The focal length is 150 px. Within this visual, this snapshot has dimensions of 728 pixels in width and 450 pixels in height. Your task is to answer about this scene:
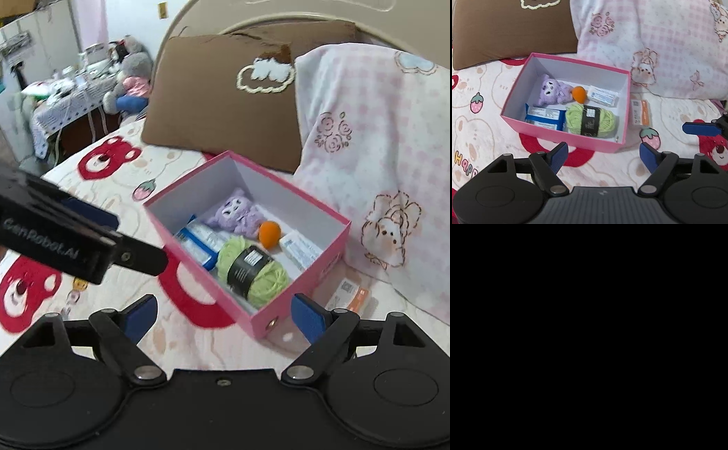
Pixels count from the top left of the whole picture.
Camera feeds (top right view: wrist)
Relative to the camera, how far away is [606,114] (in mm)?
374

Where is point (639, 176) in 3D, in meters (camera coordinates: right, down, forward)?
(0.128, 0.173, 0.370)

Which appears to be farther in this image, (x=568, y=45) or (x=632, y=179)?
(x=568, y=45)

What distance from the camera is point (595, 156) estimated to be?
39.3cm

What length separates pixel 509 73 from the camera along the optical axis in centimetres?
48.3

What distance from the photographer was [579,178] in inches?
13.92

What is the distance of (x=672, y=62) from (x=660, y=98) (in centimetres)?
13.3

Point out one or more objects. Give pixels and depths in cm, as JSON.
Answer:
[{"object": "pink box", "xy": [567, 135], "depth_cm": 31.3}, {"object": "blue packet", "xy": [544, 116], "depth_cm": 40.6}, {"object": "orange ball", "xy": [579, 92], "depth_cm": 43.6}, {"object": "bear-print bedspread", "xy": [477, 126], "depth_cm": 38.8}, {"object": "white packet", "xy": [602, 96], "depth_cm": 45.2}, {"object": "green yarn skein", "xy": [590, 121], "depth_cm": 36.2}]

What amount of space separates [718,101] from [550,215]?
27.36 inches

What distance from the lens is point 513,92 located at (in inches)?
13.70

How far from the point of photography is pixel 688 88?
45.4 cm

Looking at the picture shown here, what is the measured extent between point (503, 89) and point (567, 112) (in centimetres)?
26.3

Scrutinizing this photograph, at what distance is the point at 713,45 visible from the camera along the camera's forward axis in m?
0.355

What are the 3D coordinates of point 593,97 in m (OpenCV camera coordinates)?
(0.011, -0.041, 0.447)

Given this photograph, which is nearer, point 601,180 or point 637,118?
point 601,180

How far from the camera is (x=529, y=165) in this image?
89 millimetres

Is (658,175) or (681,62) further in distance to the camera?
(681,62)

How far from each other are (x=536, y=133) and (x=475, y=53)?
1.411 feet
